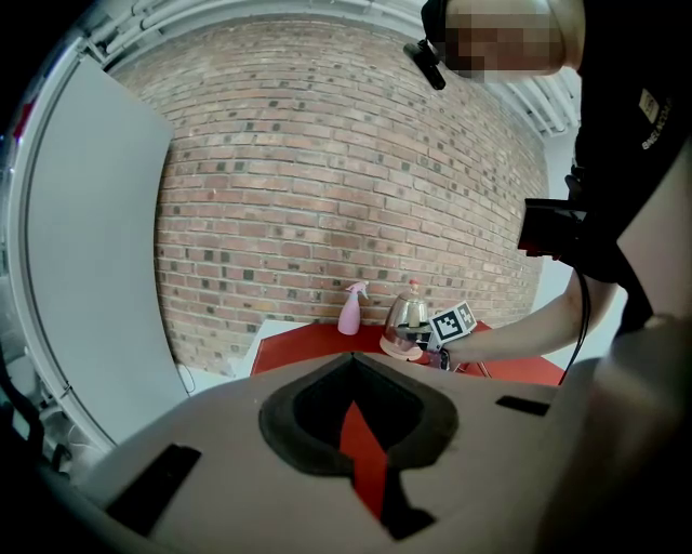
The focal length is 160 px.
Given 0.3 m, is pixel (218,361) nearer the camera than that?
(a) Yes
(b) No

(b)

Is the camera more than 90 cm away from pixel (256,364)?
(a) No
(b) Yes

(a)

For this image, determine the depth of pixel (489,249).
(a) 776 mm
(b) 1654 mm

(a)

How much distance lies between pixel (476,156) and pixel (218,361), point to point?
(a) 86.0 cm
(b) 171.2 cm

(b)

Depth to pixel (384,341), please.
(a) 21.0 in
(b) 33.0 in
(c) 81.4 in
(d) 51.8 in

(a)

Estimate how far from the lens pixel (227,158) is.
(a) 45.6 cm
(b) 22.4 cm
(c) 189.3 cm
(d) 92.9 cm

(a)

